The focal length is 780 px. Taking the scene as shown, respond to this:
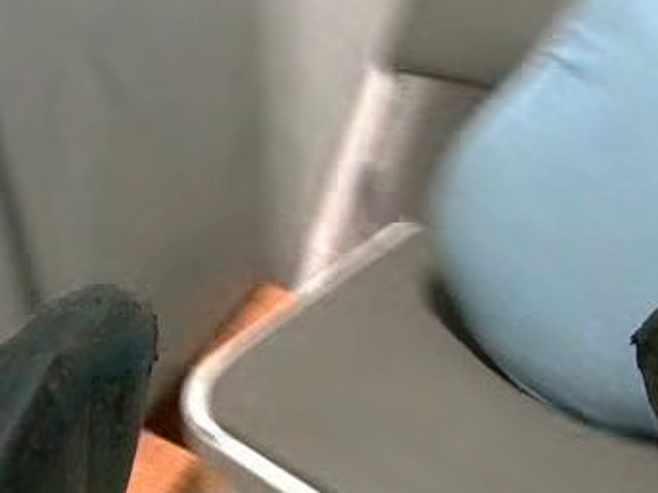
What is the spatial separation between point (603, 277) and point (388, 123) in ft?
0.946

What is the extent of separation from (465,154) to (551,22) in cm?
12.9

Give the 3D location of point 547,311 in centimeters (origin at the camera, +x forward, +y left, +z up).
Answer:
(61.1, -17.2, -5.2)

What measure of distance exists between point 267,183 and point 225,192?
0.098 metres

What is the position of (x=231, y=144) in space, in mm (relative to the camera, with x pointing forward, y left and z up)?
(890, 113, 115)

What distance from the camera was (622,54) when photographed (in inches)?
22.83

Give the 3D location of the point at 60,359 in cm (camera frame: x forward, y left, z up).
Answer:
(7.5, 2.6, -1.1)

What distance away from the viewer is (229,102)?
86.8 centimetres

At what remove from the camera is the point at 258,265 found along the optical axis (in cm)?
102.2

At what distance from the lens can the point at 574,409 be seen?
0.617m

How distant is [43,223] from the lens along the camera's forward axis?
0.615 meters

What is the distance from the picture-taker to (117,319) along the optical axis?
0.295 ft

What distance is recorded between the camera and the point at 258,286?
1.037 m

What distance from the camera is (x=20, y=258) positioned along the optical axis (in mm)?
609

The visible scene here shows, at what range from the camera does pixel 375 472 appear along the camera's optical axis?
567mm

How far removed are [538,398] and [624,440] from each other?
0.074m
